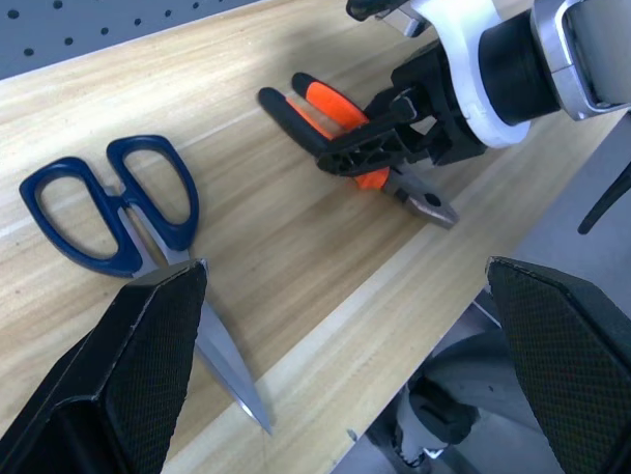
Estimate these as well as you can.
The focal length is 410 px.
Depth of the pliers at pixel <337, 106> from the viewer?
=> The camera is 287 millimetres from the pliers at pixel <337, 106>.
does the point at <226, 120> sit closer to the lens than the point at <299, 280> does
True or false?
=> False.
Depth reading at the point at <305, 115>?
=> Roughly 277 millimetres from the viewpoint.
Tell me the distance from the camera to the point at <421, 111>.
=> Its depth is about 201 millimetres.
